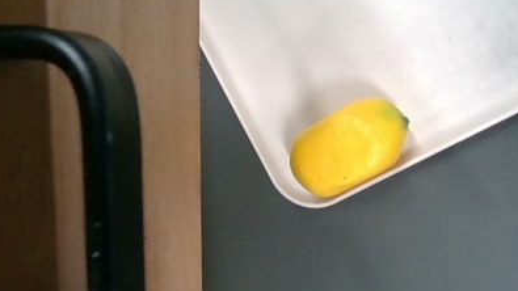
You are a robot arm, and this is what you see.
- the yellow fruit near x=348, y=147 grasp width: 0.05 m
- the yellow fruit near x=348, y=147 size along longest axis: 0.08 m
